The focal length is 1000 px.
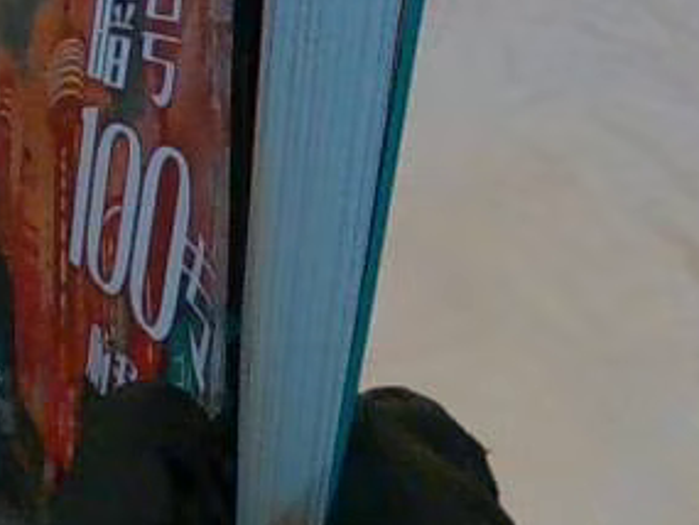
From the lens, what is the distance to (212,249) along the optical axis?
9.5 centimetres

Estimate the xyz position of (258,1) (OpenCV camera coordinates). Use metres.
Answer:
(-0.007, -0.018, 0.070)

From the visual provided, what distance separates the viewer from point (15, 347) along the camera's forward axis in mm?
165

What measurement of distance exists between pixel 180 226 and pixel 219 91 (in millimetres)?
17

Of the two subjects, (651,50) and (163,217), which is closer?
(163,217)

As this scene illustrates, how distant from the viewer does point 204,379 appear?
0.090m

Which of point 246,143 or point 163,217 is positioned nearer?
point 246,143

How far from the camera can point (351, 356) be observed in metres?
0.072

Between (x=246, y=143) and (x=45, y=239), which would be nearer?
(x=246, y=143)

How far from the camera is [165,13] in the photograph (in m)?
0.108

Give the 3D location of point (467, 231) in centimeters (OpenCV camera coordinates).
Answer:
(5.2, -1.3, 48.0)

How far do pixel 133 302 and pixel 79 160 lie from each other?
0.029 m

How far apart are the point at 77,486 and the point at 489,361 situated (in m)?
0.340

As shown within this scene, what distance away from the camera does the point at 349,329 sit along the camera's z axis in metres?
0.071

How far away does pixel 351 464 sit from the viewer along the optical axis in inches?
3.02

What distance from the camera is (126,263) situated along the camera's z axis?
0.391 ft

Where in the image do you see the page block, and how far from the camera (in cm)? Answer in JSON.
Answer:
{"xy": [342, 77], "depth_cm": 6.9}

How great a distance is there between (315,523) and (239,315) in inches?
0.66
